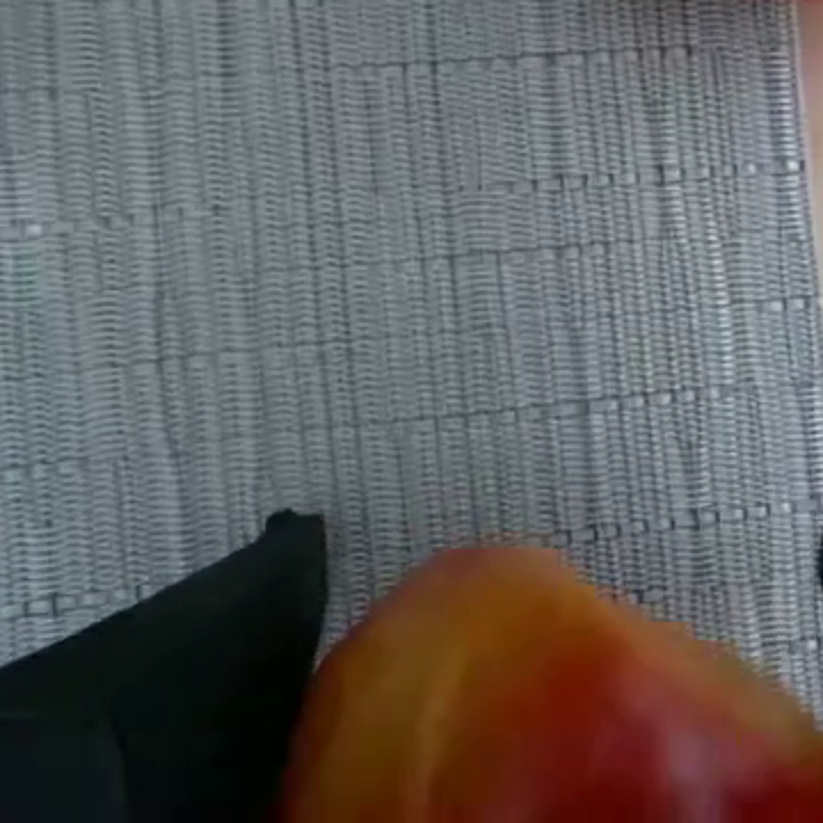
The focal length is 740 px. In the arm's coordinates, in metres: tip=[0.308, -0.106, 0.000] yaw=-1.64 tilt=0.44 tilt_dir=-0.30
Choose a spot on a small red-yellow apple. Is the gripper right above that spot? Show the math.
Small red-yellow apple: at (545, 689)
Going straight down, the gripper lands at: (579, 538)
Error right in the picture: about -0.011 m
Error up in the picture: about -0.011 m
Picture right, in the arm's axes = (cos(yaw), sin(yaw)) = (cos(-1.64), sin(-1.64)) = (-0.069, -0.998)
Picture up, in the arm's axes = (-sin(yaw), cos(yaw)) = (0.998, -0.069)
Move = error right * picture right + error up * picture up = -0.011 * (-0.069, -0.998) + (-0.011) * (0.998, -0.069) = (-0.010, 0.012) m
New position = tip + move = (0.308, -0.106) + (-0.010, 0.012) = (0.298, -0.094) m
Length of the move = sqrt((-0.010)^2 + 0.012^2) = 0.016 m
Lined up (within 0.02 m)? 0.016 < 0.02, so yes
